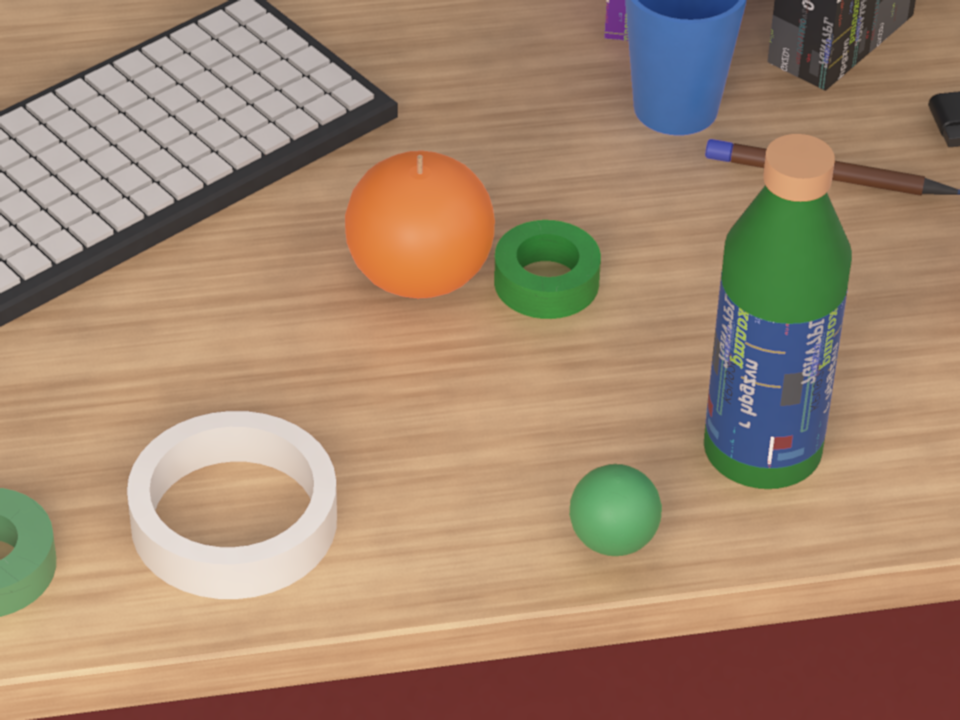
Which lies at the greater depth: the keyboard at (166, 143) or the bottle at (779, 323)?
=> keyboard
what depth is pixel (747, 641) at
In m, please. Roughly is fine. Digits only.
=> 2.2
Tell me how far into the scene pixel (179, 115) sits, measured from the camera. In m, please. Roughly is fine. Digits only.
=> 1.5
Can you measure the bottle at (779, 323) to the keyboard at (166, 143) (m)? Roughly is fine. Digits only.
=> 0.4
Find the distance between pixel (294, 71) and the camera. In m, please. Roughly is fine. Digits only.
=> 1.5
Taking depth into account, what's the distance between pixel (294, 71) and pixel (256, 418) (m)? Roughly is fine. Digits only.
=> 0.3
